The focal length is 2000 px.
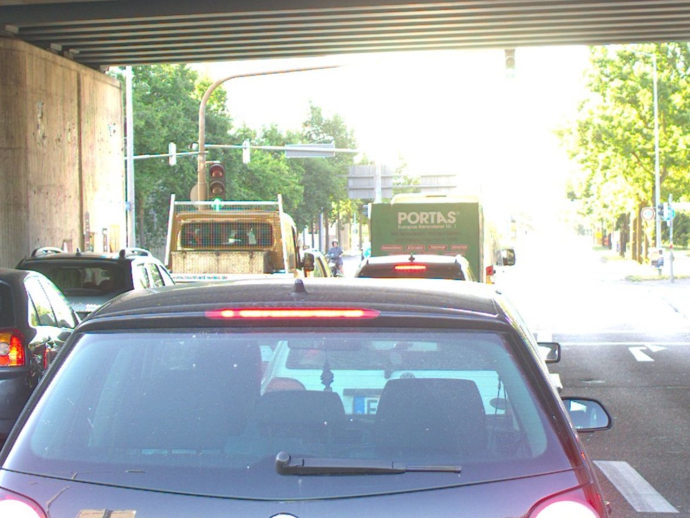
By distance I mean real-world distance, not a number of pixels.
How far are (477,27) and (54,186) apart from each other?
7480 mm

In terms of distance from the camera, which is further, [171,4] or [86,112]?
[86,112]

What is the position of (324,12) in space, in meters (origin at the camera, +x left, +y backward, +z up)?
(0.32, -30.12, 3.68)

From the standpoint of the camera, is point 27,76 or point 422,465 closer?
point 422,465

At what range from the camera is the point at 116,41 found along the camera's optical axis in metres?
33.7

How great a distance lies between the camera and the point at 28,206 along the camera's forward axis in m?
30.4

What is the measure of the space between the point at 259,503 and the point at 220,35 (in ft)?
96.0

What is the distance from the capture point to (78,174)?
108ft

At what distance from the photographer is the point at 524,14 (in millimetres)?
31033

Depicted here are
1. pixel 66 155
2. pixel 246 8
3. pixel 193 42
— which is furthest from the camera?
pixel 193 42

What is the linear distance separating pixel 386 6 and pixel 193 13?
2997 millimetres

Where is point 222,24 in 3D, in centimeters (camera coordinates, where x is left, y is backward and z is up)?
(193, -3163, 367)

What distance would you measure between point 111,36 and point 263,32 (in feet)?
8.20

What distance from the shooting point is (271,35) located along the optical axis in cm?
3401

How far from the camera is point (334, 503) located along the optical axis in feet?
14.4

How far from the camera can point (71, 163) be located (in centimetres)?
3258

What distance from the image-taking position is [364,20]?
3169 cm

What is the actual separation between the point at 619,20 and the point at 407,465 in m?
27.9

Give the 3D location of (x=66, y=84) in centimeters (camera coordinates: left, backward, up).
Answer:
(449, -3226, 279)

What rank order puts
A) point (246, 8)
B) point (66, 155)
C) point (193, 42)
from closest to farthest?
point (246, 8) → point (66, 155) → point (193, 42)

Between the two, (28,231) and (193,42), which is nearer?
(28,231)

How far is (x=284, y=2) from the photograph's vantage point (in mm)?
30075

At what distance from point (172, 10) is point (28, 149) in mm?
3028
